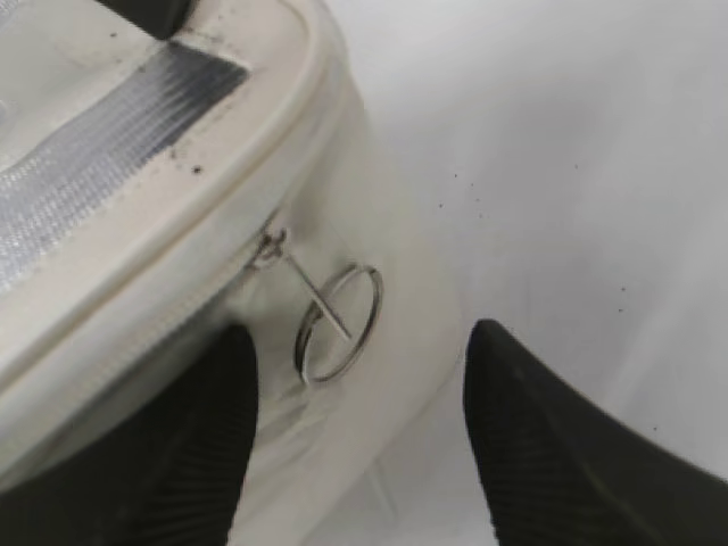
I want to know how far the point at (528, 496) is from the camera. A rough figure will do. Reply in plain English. Measured from the camera, the point at (528, 496) is 84 millimetres away.
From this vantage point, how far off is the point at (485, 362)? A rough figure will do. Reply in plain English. The depth of the point at (485, 362) is 103 millimetres.
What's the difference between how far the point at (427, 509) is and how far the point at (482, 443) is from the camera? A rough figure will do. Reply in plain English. In this image, the point at (427, 509) is behind the point at (482, 443) by roughly 63 millimetres.
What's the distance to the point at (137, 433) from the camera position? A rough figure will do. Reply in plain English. Seen from the camera, the point at (137, 433) lies at a depth of 78 millimetres.
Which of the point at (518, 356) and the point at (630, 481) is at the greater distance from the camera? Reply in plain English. Of the point at (518, 356) and the point at (630, 481), the more distant from the viewpoint is the point at (518, 356).
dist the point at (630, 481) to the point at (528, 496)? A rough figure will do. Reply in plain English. The 3D distance between the point at (630, 481) and the point at (528, 496) comes to 22 millimetres.
